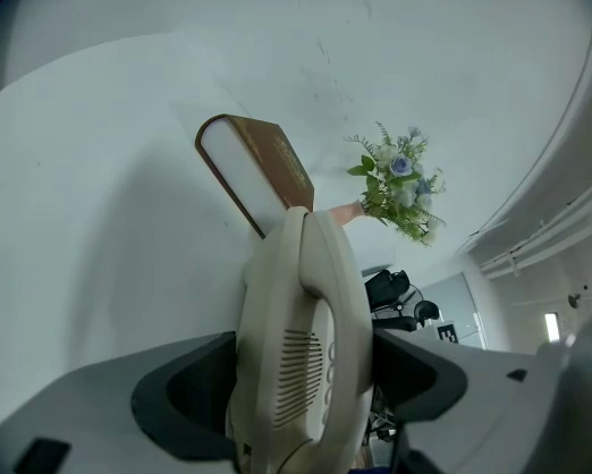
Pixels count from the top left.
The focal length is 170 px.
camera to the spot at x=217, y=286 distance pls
roughly 11.9 cm
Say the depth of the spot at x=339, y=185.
roughly 54.5 cm
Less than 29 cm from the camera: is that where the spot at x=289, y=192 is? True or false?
true
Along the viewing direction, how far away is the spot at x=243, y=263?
roughly 15.5 cm
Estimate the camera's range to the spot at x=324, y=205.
roughly 62.6 cm
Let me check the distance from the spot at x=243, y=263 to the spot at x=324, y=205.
roughly 51.6 cm
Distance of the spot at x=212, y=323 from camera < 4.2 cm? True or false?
false
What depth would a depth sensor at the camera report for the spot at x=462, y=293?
roughly 210.5 cm
